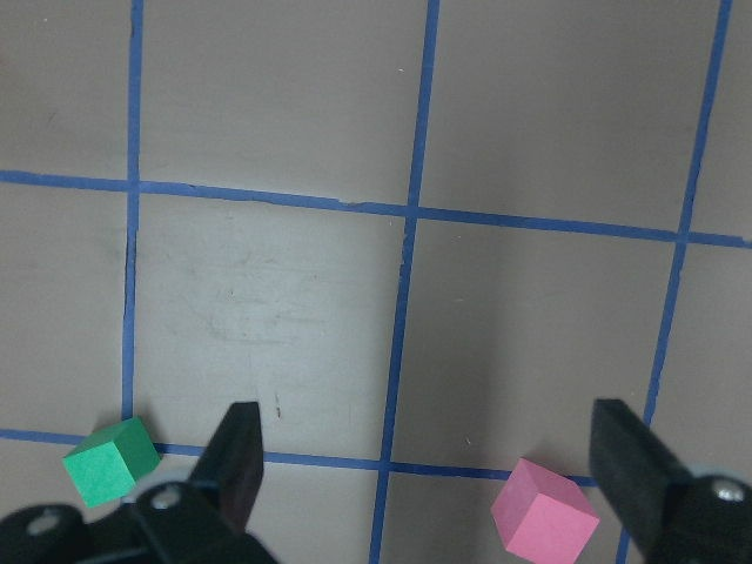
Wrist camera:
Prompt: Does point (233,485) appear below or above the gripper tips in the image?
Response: below

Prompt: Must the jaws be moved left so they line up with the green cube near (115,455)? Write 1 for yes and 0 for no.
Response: 1

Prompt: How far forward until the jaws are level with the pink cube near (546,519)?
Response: 265 mm

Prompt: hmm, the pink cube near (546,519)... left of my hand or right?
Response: right

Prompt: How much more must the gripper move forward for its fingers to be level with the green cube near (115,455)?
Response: 257 mm

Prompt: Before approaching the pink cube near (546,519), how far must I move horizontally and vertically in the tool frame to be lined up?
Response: 118 mm to the right, 222 mm down

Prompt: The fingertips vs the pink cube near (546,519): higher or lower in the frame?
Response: higher

